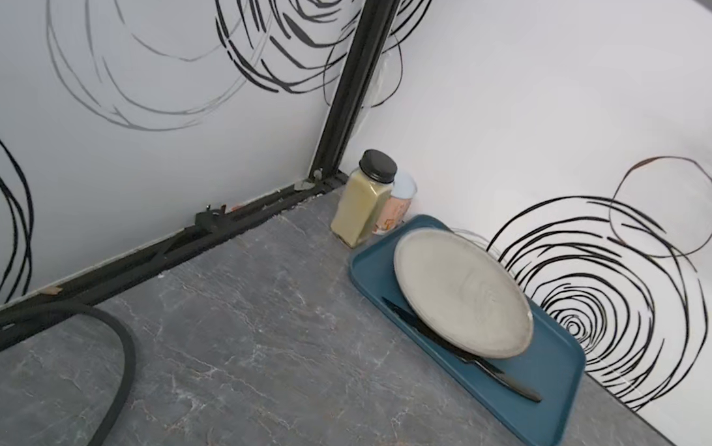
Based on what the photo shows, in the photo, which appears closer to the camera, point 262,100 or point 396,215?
point 262,100

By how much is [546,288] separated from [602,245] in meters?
0.095

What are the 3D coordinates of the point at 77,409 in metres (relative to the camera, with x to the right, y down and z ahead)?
(-0.190, 0.121, 0.310)

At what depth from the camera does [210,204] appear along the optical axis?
534 millimetres

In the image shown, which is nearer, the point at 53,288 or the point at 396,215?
the point at 53,288

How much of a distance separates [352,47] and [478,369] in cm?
41.7

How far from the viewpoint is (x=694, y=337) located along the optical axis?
1.664 ft

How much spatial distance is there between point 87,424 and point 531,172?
533 millimetres

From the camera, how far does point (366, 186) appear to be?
50.7 centimetres

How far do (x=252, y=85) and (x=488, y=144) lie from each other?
0.999 feet

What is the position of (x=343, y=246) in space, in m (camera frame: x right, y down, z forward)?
(-0.012, 0.030, 0.547)

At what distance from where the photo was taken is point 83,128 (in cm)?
38.1

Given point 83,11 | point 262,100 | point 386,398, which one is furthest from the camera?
point 262,100

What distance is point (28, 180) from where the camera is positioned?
366mm

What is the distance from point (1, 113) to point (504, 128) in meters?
0.498

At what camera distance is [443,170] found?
2.109 ft

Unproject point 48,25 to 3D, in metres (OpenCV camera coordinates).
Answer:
(-0.192, -0.114, 0.325)

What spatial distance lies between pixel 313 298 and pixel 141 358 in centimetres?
16.9

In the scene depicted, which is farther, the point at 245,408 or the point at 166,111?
the point at 166,111

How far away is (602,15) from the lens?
491 mm

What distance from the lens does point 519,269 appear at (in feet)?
2.012

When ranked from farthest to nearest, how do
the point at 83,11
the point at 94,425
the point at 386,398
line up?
the point at 386,398
the point at 83,11
the point at 94,425
